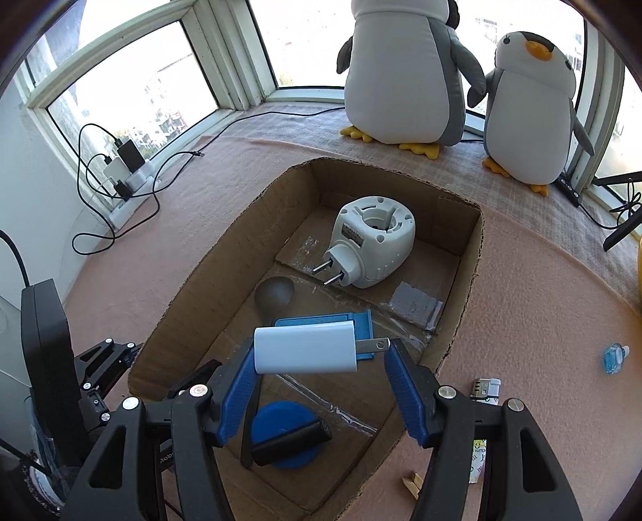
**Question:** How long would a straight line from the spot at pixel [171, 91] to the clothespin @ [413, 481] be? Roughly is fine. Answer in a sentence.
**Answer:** The direct distance between the spot at pixel [171, 91] and the clothespin @ [413, 481] works out to 75 cm.

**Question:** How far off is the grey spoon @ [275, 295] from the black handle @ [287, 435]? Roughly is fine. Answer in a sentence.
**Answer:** The distance separating the black handle @ [287, 435] and the grey spoon @ [275, 295] is roughly 12 cm.

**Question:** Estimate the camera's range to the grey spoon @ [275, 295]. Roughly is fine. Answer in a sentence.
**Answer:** The estimated depth of the grey spoon @ [275, 295] from the camera is 21 cm.

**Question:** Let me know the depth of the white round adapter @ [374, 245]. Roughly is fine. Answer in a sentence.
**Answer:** Along the camera's viewing axis, the white round adapter @ [374, 245] is 15 cm out.

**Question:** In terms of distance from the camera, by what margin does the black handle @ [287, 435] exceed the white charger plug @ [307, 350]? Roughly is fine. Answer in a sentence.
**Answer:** Along the optical axis, the black handle @ [287, 435] is offset behind the white charger plug @ [307, 350] by 2 cm.

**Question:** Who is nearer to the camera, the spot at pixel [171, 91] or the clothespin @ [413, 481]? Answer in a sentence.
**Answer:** When the spot at pixel [171, 91] and the clothespin @ [413, 481] are compared by distance to the camera, the closer is the clothespin @ [413, 481].

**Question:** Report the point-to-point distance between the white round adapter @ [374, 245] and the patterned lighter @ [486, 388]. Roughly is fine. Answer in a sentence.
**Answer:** The patterned lighter @ [486, 388] lies at a distance from the white round adapter @ [374, 245] of about 13 cm.

